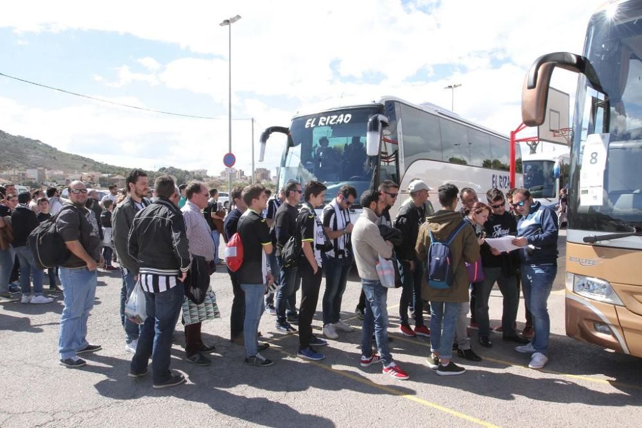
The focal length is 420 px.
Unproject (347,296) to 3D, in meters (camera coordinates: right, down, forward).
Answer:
(0.48, 1.47, 7.58)

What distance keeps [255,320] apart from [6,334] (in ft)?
11.8

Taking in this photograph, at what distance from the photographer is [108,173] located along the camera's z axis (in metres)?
71.2

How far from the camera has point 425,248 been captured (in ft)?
14.3

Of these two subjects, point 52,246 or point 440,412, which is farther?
point 52,246

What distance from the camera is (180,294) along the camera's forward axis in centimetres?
402

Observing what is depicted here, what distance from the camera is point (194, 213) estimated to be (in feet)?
15.4

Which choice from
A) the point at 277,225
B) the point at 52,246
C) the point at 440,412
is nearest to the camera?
the point at 440,412

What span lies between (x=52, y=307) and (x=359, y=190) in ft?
19.7

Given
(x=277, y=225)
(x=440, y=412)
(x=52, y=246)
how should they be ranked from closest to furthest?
1. (x=440, y=412)
2. (x=52, y=246)
3. (x=277, y=225)

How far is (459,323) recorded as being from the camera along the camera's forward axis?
185 inches

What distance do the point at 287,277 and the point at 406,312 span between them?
5.39 ft

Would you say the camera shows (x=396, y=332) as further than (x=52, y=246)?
Yes

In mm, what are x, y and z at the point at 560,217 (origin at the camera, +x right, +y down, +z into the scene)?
(10891, 175, 19266)

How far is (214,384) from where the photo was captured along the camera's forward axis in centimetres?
406

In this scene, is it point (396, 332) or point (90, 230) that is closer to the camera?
point (90, 230)

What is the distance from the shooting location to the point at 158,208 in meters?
3.95

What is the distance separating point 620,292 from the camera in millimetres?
3590

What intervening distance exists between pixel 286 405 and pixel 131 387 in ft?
4.93

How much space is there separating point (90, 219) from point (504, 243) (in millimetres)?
4668

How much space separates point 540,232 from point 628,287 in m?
1.11

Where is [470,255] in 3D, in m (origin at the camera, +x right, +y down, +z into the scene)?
(1.46, 0.41, 4.12)

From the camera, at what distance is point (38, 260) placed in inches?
183
